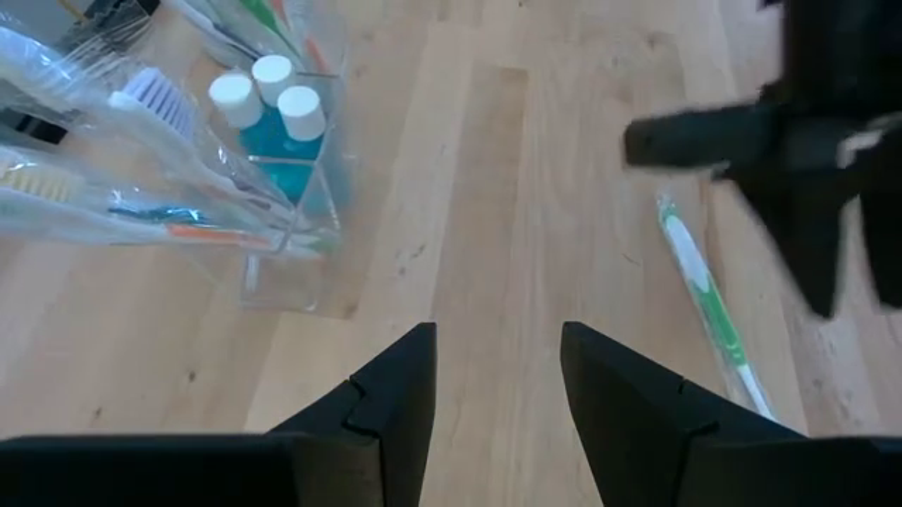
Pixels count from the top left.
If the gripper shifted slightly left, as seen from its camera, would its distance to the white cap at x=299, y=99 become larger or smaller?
smaller
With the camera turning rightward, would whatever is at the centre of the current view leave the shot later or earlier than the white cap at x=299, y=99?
later
